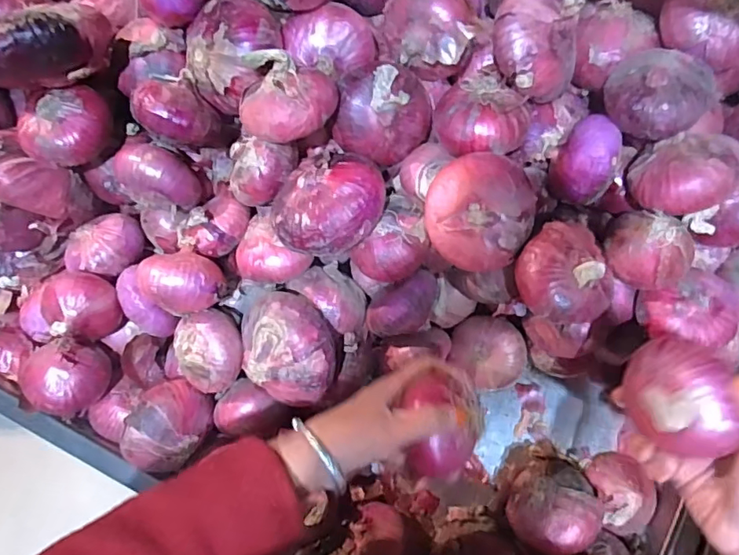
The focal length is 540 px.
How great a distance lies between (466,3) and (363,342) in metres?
0.31

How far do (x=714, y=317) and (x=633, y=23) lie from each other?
10.04 inches

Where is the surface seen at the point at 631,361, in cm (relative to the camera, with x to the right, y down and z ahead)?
(20.1, 6.4, 41.2)

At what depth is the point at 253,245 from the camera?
47.2cm

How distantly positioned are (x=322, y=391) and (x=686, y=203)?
321 millimetres

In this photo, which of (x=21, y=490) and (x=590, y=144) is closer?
(x=590, y=144)

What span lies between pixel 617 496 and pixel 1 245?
2.059 ft

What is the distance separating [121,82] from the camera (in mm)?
513

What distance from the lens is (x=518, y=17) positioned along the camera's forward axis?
1.399 feet

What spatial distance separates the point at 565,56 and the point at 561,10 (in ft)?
0.11

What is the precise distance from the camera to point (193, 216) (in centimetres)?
47.8

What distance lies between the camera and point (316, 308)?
463 mm

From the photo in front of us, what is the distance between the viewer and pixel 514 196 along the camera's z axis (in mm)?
426

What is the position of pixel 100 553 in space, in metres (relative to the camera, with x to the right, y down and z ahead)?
(-0.147, 0.151, 0.292)

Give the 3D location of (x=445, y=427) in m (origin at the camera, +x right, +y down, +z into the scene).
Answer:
(0.052, 0.102, 0.365)

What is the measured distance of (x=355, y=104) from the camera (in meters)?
0.45

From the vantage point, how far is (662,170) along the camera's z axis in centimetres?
40.9

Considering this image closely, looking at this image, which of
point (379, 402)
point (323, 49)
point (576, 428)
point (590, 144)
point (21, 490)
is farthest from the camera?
point (21, 490)

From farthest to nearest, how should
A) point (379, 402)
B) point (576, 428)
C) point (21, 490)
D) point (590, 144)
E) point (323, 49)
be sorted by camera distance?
1. point (21, 490)
2. point (576, 428)
3. point (323, 49)
4. point (590, 144)
5. point (379, 402)

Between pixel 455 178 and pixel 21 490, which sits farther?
pixel 21 490

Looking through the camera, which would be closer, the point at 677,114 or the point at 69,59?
the point at 677,114

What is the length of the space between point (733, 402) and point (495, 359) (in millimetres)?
203

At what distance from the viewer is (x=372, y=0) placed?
497 millimetres
